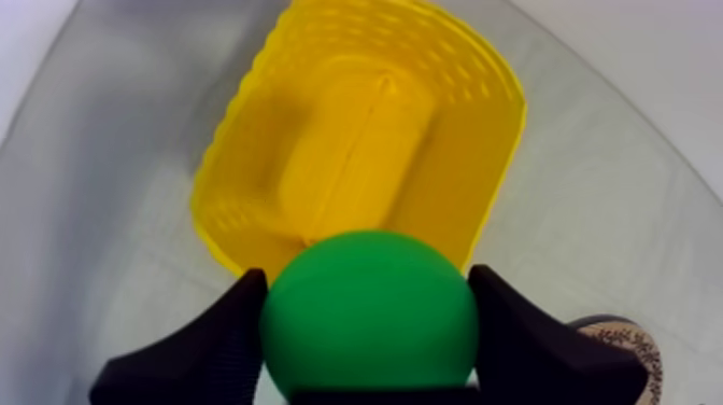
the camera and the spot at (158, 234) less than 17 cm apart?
no
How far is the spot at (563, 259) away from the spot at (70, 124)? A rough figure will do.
They're about 53 cm apart.
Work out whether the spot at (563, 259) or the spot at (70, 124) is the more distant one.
I'd go with the spot at (563, 259).
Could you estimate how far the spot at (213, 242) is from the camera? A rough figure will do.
Around 24 cm.
